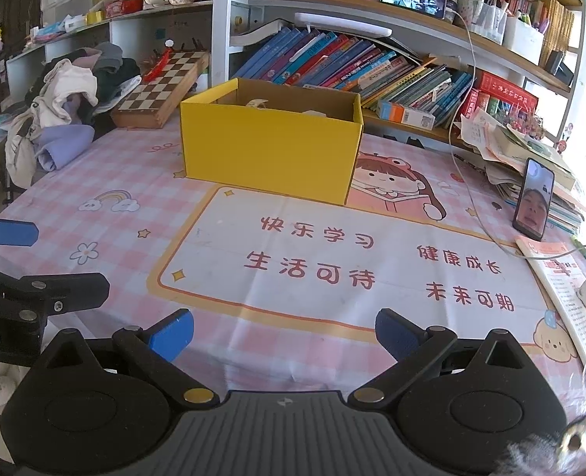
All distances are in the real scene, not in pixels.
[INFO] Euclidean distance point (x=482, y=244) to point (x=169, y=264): 420 millimetres
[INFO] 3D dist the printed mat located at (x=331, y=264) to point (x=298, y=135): 158 millimetres
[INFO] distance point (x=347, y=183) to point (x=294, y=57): 484 millimetres
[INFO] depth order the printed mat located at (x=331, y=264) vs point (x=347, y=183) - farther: point (x=347, y=183)
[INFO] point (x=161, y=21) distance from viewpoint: 761 millimetres
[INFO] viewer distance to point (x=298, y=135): 336 millimetres
